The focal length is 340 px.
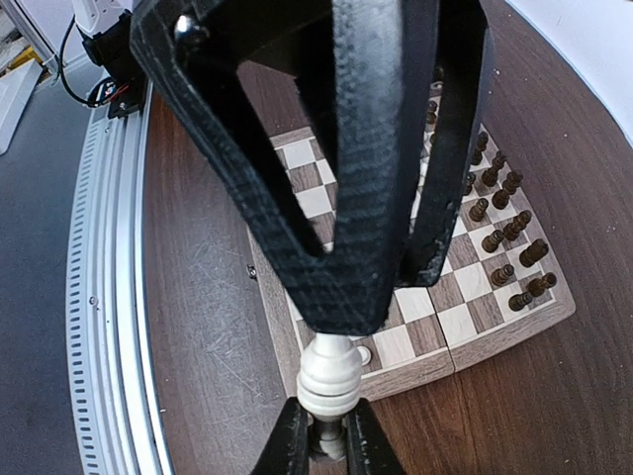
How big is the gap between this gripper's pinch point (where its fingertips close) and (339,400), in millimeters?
22

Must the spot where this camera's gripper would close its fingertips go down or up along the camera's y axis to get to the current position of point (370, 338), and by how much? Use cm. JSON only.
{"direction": "down", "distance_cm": 3.3}

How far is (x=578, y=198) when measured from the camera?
327mm

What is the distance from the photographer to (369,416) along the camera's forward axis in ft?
0.260

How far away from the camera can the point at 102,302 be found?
0.331 meters

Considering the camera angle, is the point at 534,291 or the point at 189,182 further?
the point at 189,182

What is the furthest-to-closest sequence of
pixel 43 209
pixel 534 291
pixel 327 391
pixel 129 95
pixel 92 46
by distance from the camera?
pixel 129 95, pixel 43 209, pixel 92 46, pixel 534 291, pixel 327 391

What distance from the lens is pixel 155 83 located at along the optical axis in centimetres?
6.2

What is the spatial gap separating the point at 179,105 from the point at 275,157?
0.023 m

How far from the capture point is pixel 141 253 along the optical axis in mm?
353

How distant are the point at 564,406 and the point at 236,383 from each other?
327 millimetres

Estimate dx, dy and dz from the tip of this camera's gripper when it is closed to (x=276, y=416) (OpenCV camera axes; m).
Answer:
(-0.043, 0.111, 0.183)

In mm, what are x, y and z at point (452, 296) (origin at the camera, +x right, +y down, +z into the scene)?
(116, 54, 278)

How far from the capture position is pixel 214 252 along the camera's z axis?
1.132 feet

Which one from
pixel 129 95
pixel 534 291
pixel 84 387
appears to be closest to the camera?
pixel 534 291

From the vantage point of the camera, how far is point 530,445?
0.770ft

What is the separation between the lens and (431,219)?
83 mm

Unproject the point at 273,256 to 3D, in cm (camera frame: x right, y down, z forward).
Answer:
(-0.9, 0.4, 6.4)

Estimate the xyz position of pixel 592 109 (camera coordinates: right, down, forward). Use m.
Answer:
(0.424, -0.196, 0.379)

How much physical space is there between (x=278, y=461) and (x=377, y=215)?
56 mm

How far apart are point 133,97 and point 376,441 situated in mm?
568

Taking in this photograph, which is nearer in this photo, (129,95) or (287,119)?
(287,119)

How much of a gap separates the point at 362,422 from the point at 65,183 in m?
0.543

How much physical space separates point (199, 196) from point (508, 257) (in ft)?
1.117

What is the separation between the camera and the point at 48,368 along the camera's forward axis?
11.88 inches

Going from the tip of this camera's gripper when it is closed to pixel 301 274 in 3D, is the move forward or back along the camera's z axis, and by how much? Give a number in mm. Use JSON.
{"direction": "back", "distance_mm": 30}
